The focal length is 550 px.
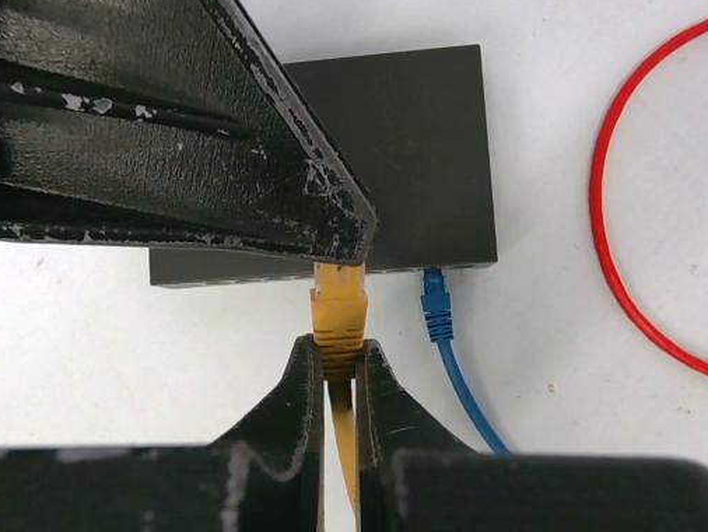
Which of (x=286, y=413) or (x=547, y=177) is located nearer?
(x=286, y=413)

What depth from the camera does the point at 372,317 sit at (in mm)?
266

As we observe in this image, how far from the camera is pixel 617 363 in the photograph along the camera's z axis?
0.833 ft

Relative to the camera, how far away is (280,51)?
285 millimetres

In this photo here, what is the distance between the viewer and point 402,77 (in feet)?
0.83

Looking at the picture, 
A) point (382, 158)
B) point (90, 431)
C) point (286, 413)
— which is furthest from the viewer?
point (90, 431)

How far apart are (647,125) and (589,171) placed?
0.04 m

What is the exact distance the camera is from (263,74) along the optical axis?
0.10 meters

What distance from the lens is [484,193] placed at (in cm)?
24.3

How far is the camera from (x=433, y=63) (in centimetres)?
25.2

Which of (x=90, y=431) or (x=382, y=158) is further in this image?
(x=90, y=431)

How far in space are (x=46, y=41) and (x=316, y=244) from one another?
0.06 metres

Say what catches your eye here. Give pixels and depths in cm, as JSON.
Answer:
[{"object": "yellow plug", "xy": [340, 307], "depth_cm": 12.9}, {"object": "blue plug", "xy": [435, 305], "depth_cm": 24.9}, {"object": "switch", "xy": [391, 160], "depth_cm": 24.9}]

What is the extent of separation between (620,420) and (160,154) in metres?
0.24

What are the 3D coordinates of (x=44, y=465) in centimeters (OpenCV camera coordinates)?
(-2.0, 1.3, 3.4)

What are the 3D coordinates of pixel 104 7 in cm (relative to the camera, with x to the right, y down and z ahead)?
(-4.1, -4.3, 9.1)

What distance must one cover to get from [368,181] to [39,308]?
0.18m

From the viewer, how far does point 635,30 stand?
27.1 cm
